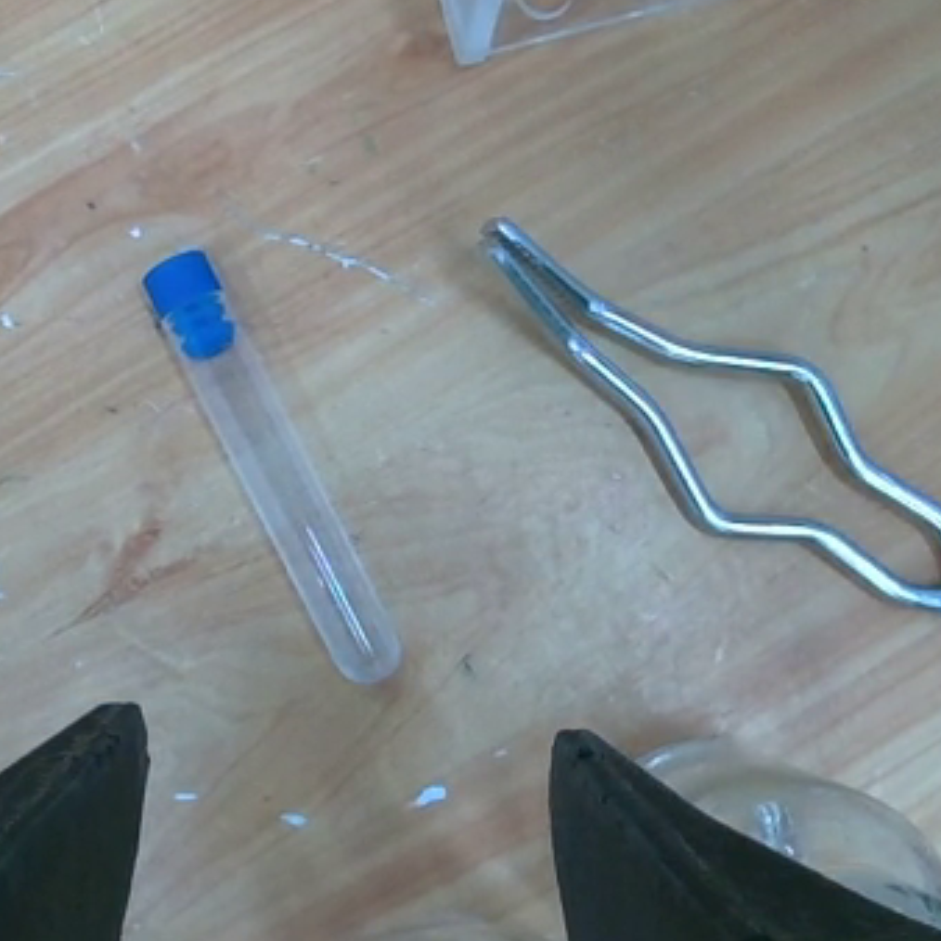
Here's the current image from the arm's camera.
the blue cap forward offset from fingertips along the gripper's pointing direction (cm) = 9
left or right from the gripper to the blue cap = left
